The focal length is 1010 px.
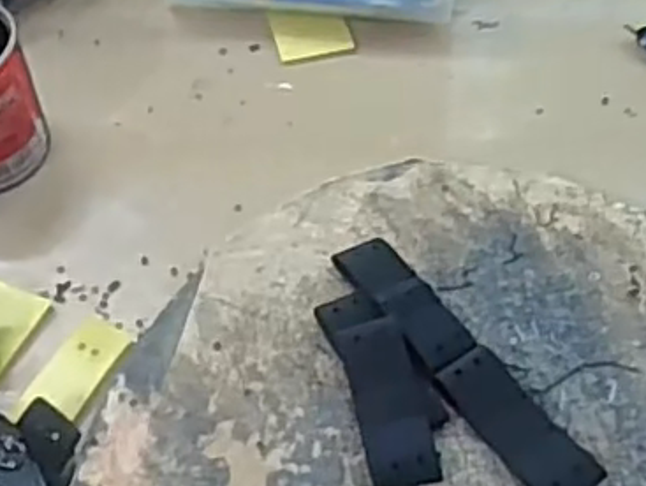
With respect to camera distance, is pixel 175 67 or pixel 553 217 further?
pixel 175 67

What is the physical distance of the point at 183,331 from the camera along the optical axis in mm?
414

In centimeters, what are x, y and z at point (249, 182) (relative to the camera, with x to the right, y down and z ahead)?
(-3.6, -2.9, 48.4)

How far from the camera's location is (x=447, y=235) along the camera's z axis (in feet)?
1.449

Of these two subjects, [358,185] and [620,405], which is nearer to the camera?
[620,405]

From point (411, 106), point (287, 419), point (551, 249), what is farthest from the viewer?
point (411, 106)

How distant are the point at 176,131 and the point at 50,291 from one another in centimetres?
11.0

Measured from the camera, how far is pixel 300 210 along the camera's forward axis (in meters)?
0.451

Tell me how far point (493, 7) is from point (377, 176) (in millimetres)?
155

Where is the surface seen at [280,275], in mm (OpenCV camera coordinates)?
(-18, 14, 429)

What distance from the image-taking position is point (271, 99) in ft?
1.707

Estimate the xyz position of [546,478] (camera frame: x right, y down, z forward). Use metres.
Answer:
(0.079, 0.083, 0.361)

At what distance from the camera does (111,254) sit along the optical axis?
0.461 metres

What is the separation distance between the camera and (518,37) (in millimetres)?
543

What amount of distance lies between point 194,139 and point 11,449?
191 mm

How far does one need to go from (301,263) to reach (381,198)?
0.165 feet

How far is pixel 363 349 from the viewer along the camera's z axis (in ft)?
1.282

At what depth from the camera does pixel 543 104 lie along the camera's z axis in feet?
1.686

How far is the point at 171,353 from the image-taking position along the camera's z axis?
0.408 m

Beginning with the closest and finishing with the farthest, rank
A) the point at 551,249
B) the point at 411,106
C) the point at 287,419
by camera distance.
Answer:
the point at 287,419 < the point at 551,249 < the point at 411,106

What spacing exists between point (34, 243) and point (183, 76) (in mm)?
127

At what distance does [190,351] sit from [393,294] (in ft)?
0.277

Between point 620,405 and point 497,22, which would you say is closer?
point 620,405
